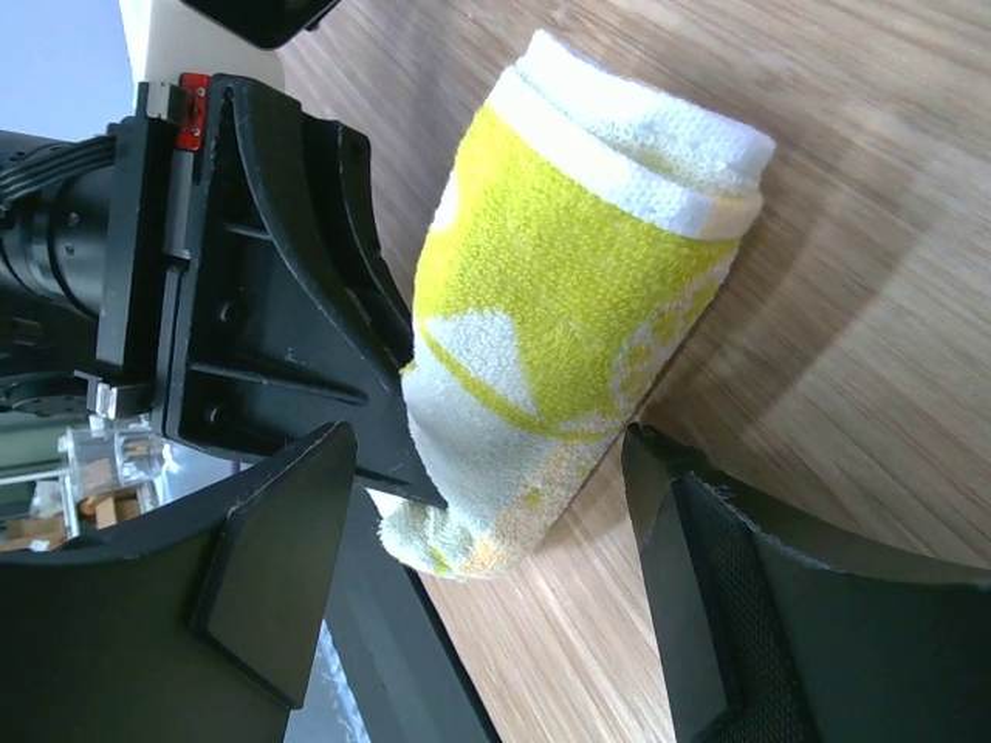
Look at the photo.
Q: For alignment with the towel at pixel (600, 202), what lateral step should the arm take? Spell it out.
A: twenty millimetres right
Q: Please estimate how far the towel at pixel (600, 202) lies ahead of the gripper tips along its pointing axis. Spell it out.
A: six millimetres
